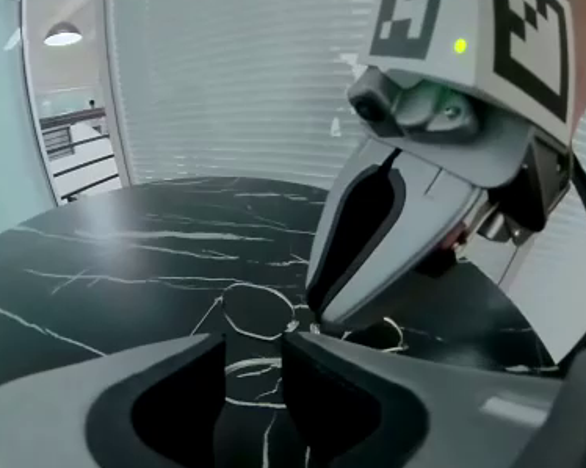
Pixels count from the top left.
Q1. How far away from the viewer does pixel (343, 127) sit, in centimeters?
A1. 45.3 centimeters.

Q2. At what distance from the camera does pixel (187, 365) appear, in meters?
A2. 0.069 meters.

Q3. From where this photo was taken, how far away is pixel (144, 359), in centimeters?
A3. 6.4 centimeters.

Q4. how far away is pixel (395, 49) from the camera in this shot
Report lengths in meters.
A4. 0.080 meters.

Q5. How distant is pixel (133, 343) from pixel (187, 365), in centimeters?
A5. 13.3 centimeters.

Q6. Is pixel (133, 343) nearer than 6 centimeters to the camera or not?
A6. No.

